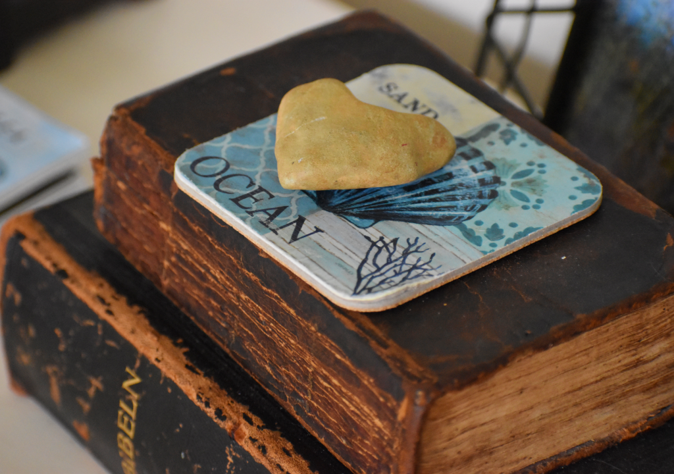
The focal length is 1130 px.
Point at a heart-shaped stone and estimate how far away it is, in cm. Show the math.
Location: (353, 141)
Opposite edges: (277, 131), (453, 153)
Apparent size = sqrt((453 - 277)^2 + (153 - 131)^2) = 177 px
Physical size ≈ 5.2 cm
Depth = focal length * physical size / apparent size = 1130 * 5.2 / 177 = 33.2 cm
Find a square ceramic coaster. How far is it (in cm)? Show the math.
Location: (403, 216)
Opposite edges: (181, 189), (599, 189)
Apparent size = 599 - 181 = 418 px
Physical size ≈ 12.4 cm
Depth = focal length * physical size / apparent size = 1130 * 12.4 / 418 = 33.5 cm
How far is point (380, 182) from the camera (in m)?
0.329
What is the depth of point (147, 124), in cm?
36.2
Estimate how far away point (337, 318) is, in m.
0.309
